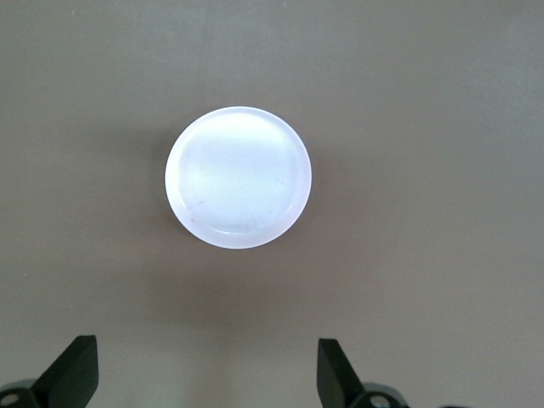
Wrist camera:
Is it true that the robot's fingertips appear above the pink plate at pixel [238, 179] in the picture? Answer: no
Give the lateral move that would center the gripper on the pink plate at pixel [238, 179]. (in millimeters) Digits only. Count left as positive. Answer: -18
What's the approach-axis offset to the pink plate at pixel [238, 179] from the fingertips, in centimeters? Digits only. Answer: 34
